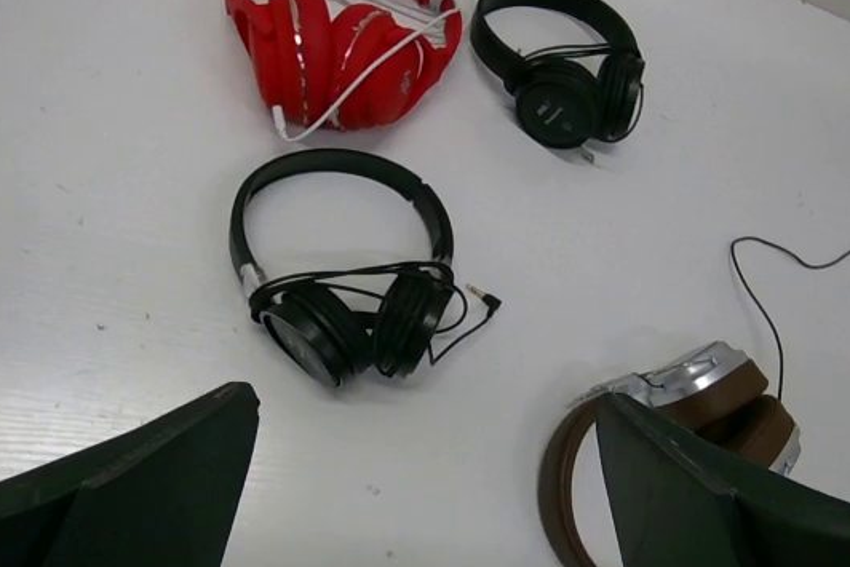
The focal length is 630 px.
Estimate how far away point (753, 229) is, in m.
0.591
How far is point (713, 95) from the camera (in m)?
0.630
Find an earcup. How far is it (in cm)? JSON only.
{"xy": [556, 96], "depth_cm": 48.4}
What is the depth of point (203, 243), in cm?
40.3
